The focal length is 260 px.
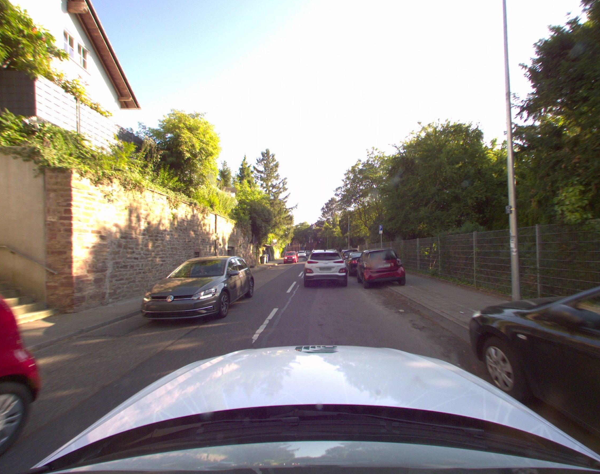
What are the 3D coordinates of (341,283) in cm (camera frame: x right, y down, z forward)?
(175, 193, 1054)

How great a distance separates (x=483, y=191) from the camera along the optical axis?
526 inches

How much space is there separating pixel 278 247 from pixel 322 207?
1231 inches

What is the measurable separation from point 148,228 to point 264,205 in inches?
670

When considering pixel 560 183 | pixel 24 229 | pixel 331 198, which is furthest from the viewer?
pixel 331 198

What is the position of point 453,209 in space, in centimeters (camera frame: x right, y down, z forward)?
(808, -141, 1324)

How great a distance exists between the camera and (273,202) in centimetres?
5470

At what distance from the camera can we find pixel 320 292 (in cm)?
912

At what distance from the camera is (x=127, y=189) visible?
855 cm

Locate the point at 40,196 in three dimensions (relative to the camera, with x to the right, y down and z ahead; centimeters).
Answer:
(-661, -101, 698)

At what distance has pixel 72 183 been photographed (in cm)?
702

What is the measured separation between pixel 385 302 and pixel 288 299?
114 inches

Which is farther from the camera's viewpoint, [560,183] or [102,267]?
[102,267]

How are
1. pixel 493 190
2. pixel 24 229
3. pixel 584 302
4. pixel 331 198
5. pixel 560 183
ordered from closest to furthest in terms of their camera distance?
pixel 584 302 → pixel 560 183 → pixel 24 229 → pixel 493 190 → pixel 331 198

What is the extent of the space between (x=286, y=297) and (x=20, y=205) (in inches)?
289

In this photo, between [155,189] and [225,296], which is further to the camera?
[155,189]

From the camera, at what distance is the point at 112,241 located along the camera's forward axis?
8018 mm

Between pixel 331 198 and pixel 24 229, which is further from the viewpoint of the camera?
pixel 331 198

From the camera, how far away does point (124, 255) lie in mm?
8469

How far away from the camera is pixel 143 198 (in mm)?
9188

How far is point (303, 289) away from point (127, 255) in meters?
6.06

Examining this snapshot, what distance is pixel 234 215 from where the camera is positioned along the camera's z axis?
2052 centimetres

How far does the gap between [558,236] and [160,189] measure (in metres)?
13.1
